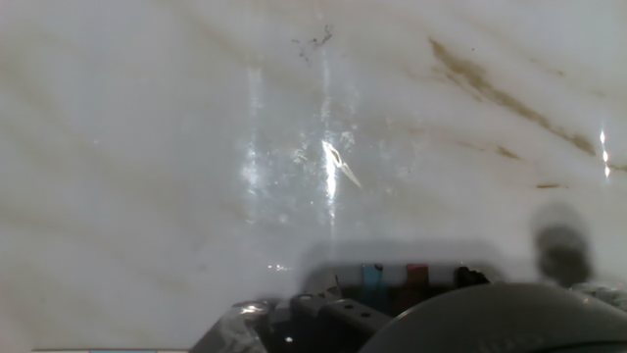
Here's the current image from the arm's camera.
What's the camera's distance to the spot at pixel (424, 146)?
217 mm
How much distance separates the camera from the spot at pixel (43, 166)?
216 mm
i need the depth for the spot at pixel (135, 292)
210 mm
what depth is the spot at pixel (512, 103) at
219 mm
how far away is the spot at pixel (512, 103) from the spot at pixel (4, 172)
251 mm
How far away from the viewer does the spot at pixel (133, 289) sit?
210 mm
